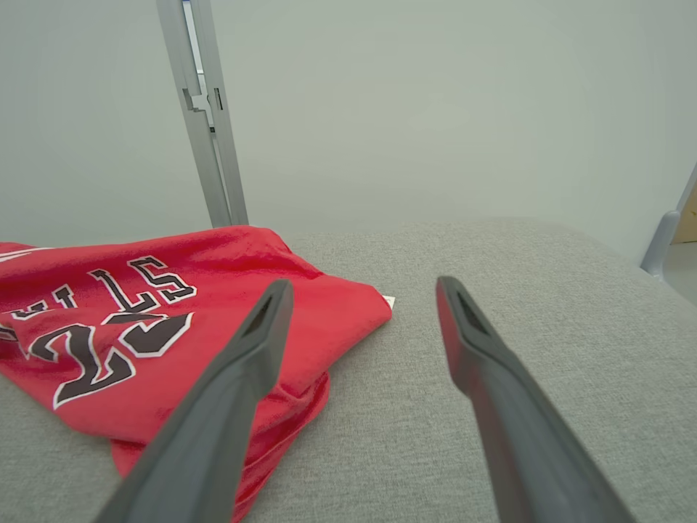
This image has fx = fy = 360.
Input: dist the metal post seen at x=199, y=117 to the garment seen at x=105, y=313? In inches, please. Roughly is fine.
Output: approx 19 in
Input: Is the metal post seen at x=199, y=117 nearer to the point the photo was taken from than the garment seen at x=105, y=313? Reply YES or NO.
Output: NO
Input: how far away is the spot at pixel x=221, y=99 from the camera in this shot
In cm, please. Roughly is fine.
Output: Maybe 62 cm.
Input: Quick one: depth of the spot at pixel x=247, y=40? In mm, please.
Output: I'd say 573 mm.
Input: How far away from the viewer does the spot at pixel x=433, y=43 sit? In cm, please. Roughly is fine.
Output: Depth: 59 cm.
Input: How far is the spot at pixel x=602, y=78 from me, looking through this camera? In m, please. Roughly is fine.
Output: It's 0.63 m away.
